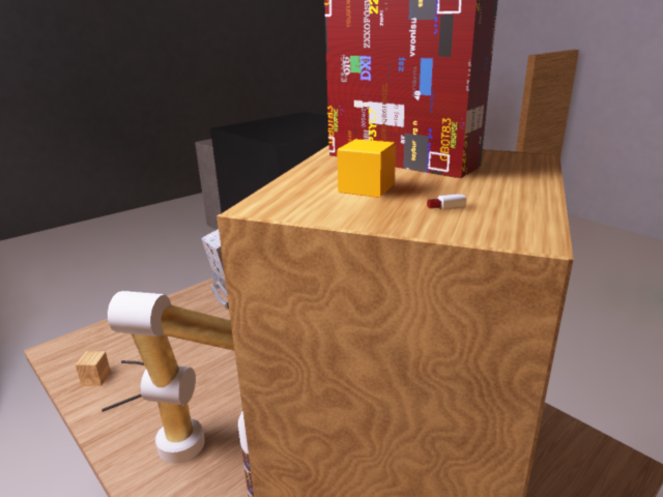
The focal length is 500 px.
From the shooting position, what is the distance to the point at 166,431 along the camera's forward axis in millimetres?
900

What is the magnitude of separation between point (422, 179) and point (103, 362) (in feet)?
2.885

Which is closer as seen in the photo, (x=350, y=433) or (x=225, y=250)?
(x=225, y=250)

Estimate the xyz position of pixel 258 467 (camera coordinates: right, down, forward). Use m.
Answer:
(-0.091, 0.274, 0.624)

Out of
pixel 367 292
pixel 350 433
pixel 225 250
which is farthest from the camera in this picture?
pixel 350 433

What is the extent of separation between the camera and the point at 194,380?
2.949 feet

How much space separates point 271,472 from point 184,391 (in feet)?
1.006

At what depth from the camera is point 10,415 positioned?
1.967m

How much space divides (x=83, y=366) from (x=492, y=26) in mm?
1022

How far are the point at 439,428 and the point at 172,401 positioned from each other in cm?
52.8

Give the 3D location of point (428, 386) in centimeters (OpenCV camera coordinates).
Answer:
(9.3, 13.3, 47.9)

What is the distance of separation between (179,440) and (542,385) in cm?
69.7

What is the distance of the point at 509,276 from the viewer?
404 millimetres

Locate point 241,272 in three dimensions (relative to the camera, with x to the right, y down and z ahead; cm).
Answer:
(-9.0, 2.5, 50.4)

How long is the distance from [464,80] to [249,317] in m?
0.341

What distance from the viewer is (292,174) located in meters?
0.609

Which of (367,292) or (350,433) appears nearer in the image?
(367,292)

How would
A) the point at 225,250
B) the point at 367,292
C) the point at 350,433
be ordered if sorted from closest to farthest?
1. the point at 367,292
2. the point at 225,250
3. the point at 350,433

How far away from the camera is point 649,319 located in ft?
8.019

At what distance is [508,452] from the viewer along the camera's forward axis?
47.7 centimetres

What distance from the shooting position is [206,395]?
1.070 meters

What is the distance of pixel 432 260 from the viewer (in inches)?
16.65

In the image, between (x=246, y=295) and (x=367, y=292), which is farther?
(x=246, y=295)
